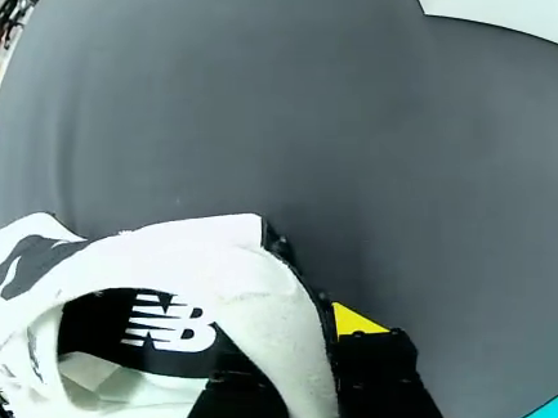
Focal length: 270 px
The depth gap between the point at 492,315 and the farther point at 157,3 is 2.1 in.
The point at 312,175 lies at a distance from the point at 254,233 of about 2.1 in.
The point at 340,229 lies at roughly 6.4 in from the camera.
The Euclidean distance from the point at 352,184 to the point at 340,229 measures 1.1 in.
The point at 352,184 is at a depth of 6.4 in.
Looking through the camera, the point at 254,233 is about 5.6 in away.
